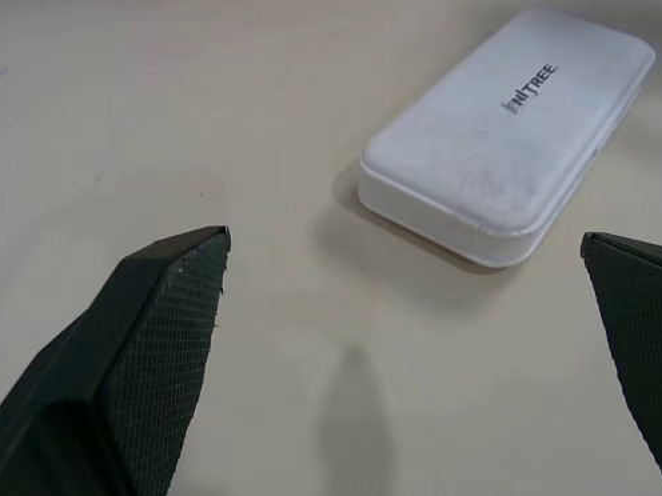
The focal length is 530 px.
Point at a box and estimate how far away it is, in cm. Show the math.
Position in the image: (511, 131)
Endpoints: (439, 81), (583, 175)
Size in pixels = sqrt((583 - 439)^2 + (175 - 81)^2) = 172 px
Physical size ≈ 7.6 cm
Depth = focal length * physical size / size in pixels = 530 * 7.6 / 172 = 23.4 cm
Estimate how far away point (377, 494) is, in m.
0.147
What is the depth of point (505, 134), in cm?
21.3
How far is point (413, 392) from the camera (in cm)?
16.7
